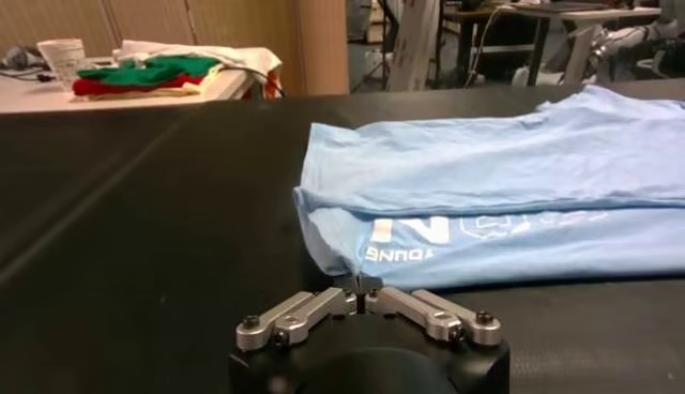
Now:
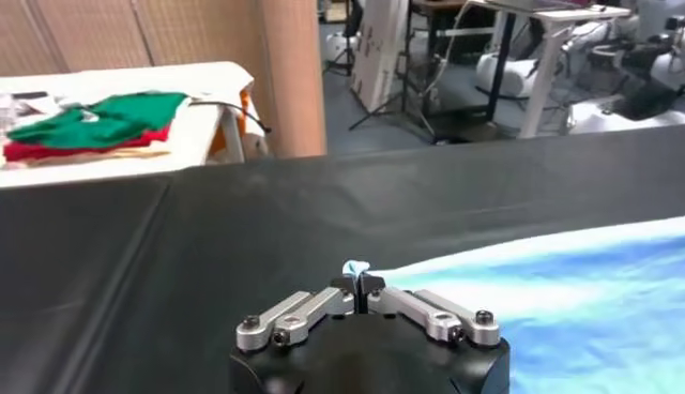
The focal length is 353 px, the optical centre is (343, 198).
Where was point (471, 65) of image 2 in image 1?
[507, 81]
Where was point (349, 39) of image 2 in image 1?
[385, 54]
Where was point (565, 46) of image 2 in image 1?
[598, 51]
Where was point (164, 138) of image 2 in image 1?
[196, 83]
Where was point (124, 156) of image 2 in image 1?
[163, 95]
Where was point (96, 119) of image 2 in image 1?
[144, 67]
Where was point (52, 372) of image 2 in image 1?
[89, 192]
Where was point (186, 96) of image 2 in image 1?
[219, 62]
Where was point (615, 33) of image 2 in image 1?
[653, 37]
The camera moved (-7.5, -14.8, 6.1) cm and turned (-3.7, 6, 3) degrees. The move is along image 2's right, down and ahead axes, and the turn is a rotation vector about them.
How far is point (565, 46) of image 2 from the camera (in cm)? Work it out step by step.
In image 1: (598, 51)
Lens distortion: small
Without the rotation = (598, 51) rotated by (3.7, -6, -3) degrees = (544, 22)
Shift in y = 22 - 46 = -24 px
Pixels from centre = 22 - 198 = -176 px
Depth = (focal length * move down - pixels from centre * move ahead) / shift = (353 * (-14.8) - (-176) * 6.1) / (-24) = (-5224.4 - (-1073.6)) / (-24) = -4150.8 / (-24) = 173.0 cm
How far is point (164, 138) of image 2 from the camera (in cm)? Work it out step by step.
In image 1: (196, 83)
Lens distortion: small
Without the rotation = (196, 83) rotated by (3.7, -6, -3) degrees = (139, 60)
Shift in y = 60 - 138 = -78 px
Pixels from centre = 60 - 198 = -138 px
Depth = (focal length * move down - pixels from centre * move ahead) / shift = (353 * (-14.8) - (-138) * 6.1) / (-78) = (-5224.4 - (-841.8)) / (-78) = -4382.6 / (-78) = 56.2 cm
